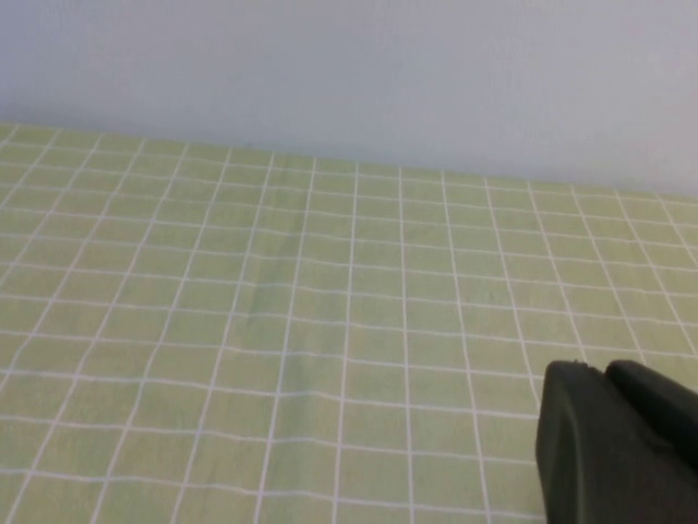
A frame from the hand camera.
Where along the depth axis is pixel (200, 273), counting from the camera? 0.59 m.
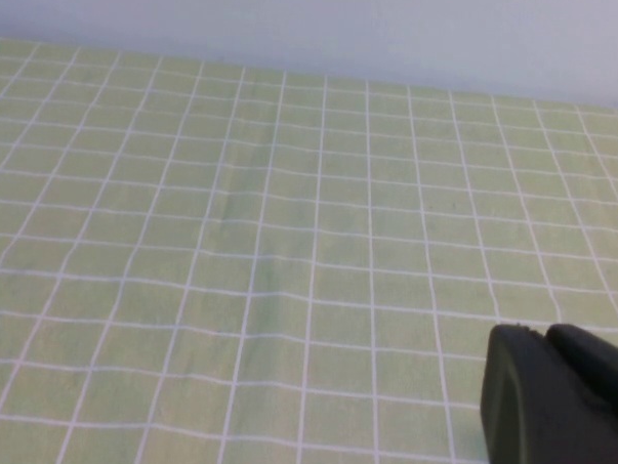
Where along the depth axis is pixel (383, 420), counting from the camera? 0.41 m.
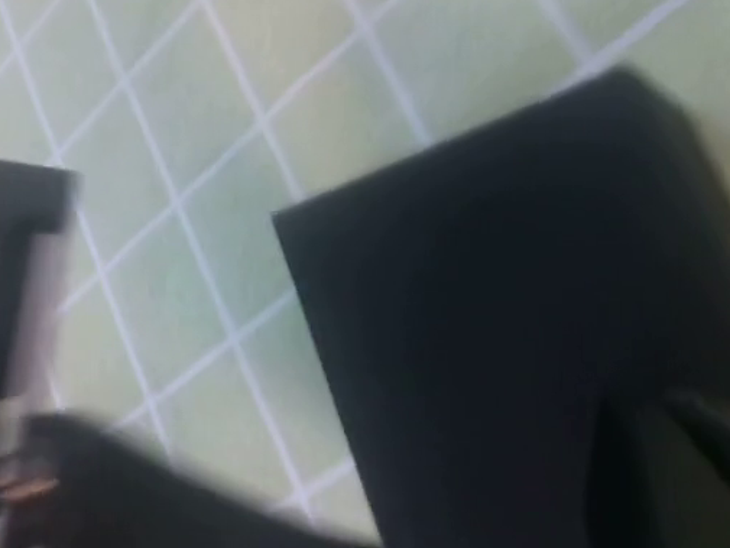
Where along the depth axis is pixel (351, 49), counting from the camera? 0.24 m.
